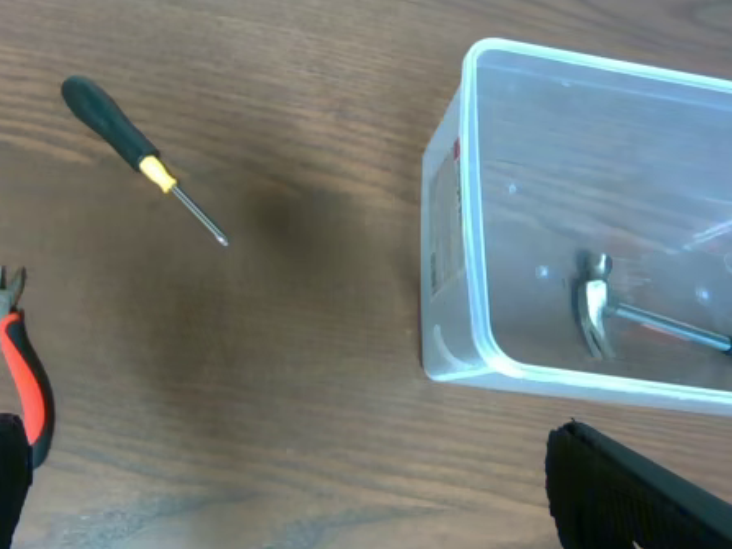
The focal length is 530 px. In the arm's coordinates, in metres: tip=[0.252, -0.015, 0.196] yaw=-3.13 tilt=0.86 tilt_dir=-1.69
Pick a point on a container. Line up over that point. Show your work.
Container: at (454, 245)
Spot straight below the gripper: (229, 470)
Offset right in the picture ≈ 0.103 m
Offset up in the picture ≈ 0.105 m
Picture right, in the arm's axes = (cos(yaw), sin(yaw)) = (cos(-3.13), sin(-3.13)) = (-1.000, -0.012)
Picture up, in the arm's axes = (-sin(yaw), cos(yaw)) = (0.012, -1.000)
Move = offset right · picture right + offset up · picture up = 0.103 · (-1.000, -0.012) + 0.105 · (0.012, -1.000) = (-0.102, -0.106) m
New position = tip + move = (0.252, -0.015) + (-0.102, -0.106) = (0.150, -0.121) m
Length of the move = √((-0.102)² + (-0.106)²) = 0.147 m
Lined up already (within 0.02 m)? 0.147 ≥ 0.02, so no
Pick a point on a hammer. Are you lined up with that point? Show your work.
Hammer: at (598, 305)
Spot straight below the gripper: (229, 470)
Offset right in the picture ≈ 0.234 m
Offset up in the picture ≈ 0.102 m
Picture right, in the arm's axes = (cos(yaw), sin(yaw)) = (cos(-3.13), sin(-3.13)) = (-1.000, -0.012)
Picture up, in the arm's axes = (-sin(yaw), cos(yaw)) = (0.012, -1.000)
Move = offset right · picture right + offset up · picture up = 0.234 · (-1.000, -0.012) + 0.102 · (0.012, -1.000) = (-0.233, -0.105) m
New position = tip + move = (0.252, -0.015) + (-0.233, -0.105) = (0.019, -0.120) m
Length of the move = √((-0.233)² + (-0.105)²) = 0.256 m
Lined up (within 0.02 m)? 0.256 ≥ 0.02, so no
